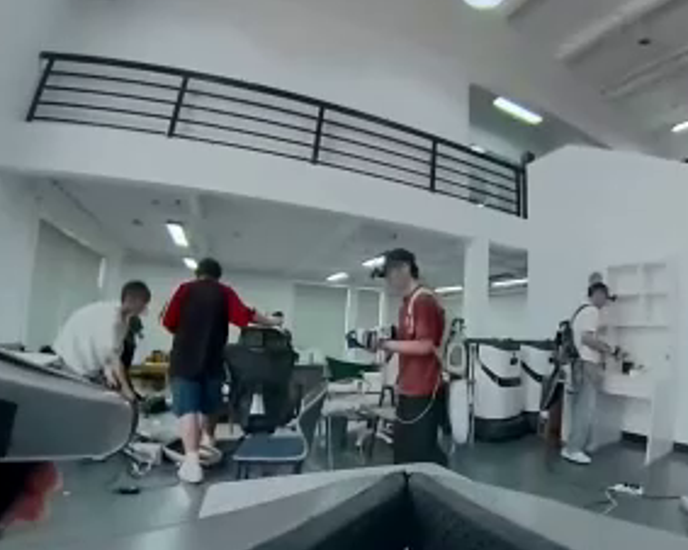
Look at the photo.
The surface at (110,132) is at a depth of 314 centimetres.
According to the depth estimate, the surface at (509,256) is 479 centimetres from the camera.
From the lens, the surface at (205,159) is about 338 centimetres away.
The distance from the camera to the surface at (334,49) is 407 centimetres.
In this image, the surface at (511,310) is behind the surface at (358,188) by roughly 238 centimetres.
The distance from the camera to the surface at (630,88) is 467 centimetres.
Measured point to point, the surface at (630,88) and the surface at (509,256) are 381 centimetres apart.
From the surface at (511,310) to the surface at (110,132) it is 635 centimetres.
